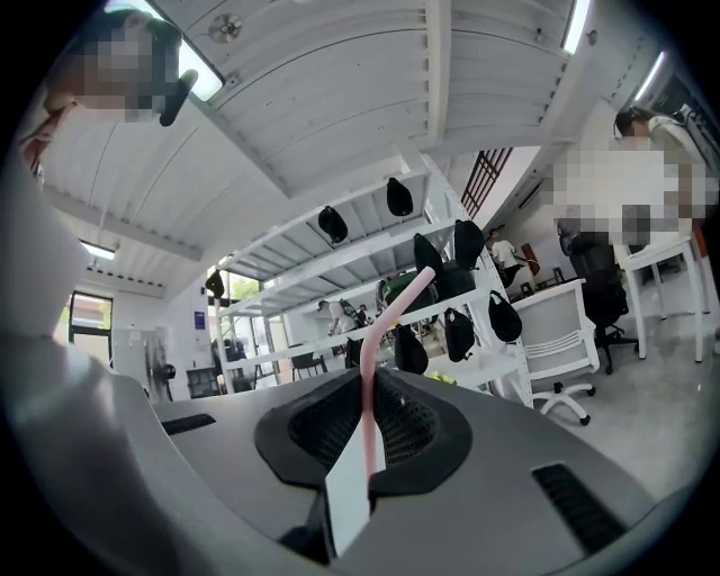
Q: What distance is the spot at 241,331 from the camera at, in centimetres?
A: The depth is 448.7 centimetres.
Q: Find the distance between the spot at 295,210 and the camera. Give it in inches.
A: 78.0 inches, roughly.
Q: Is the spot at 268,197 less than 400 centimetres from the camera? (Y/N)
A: Y
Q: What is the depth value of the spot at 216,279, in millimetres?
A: The spot at 216,279 sits about 1174 millimetres away.
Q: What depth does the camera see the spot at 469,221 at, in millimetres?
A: Estimated at 785 millimetres.
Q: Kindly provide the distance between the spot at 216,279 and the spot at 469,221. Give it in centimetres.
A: Roughly 188.2 centimetres in a straight line.
